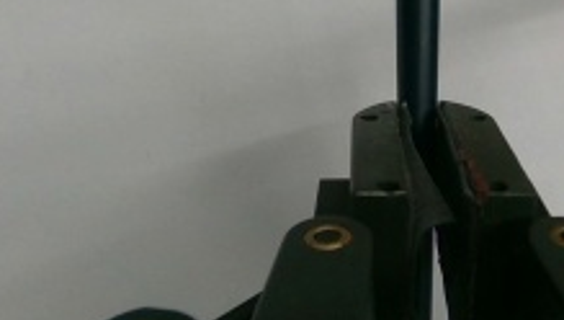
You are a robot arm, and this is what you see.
<question>the depth at the surface at [366, 81] in cm?</question>
<answer>14.8</answer>
<question>Out of the surface at [490, 40] and the surface at [14, 138], which is closer in?</question>
<answer>surface at [14, 138]</answer>
<question>Between the surface at [490, 40] and the surface at [29, 161], how far is it in cm?</question>
<answer>12.4</answer>
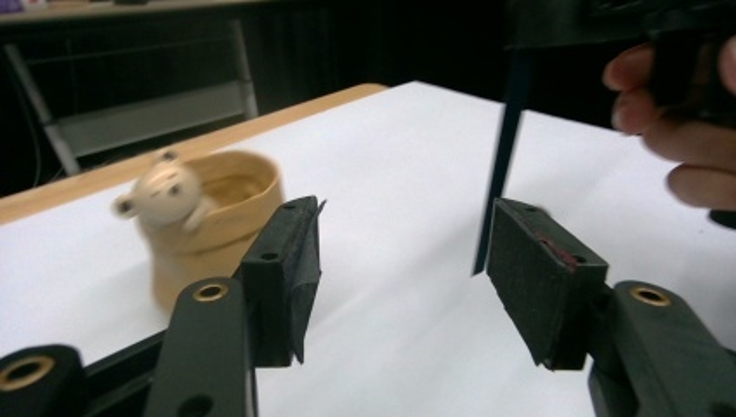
<question>the depth at the bear cup at [203, 219] in cm?</question>
<answer>17.6</answer>
<question>Out of the surface at [54, 47] and the surface at [120, 317], which is closer in?</question>
<answer>surface at [120, 317]</answer>
<question>Between the bear cup at [203, 219] and the surface at [103, 289], how far is it in cm?</question>
<answer>12.7</answer>
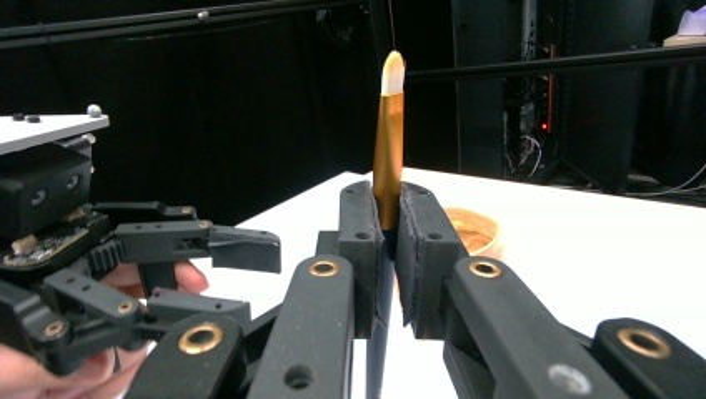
<question>the depth at the thin brush at [387, 140] in cm?</question>
<answer>10.0</answer>
<question>Out of the surface at [648, 177] and the surface at [288, 88], which is closer in?</question>
<answer>surface at [288, 88]</answer>
<question>Between the surface at [263, 120] and the thin brush at [387, 140], how far is it in cm?</question>
<answer>133.1</answer>
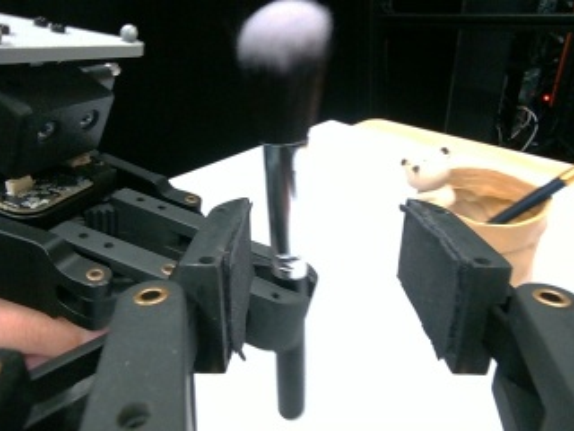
<question>the depth at the surface at [253, 302] in cm?</question>
<answer>12.6</answer>
<question>Out of the surface at [415, 378] and the surface at [169, 135], which is closer in?</question>
<answer>surface at [415, 378]</answer>
<question>Between the surface at [169, 135] and the surface at [13, 307], how far is it in cm?</question>
<answer>119.9</answer>
